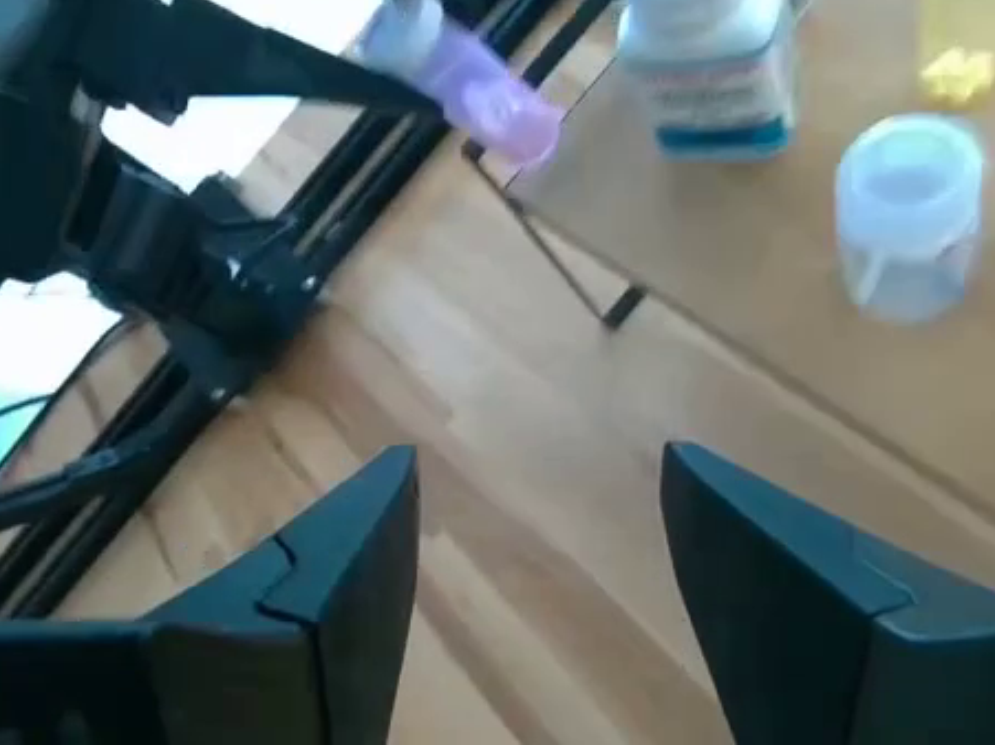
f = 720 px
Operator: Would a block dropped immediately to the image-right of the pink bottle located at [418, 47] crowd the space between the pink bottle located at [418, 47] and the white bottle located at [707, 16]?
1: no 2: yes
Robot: 2
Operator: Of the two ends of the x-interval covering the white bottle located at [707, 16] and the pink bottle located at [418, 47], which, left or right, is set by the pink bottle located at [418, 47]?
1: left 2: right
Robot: 1
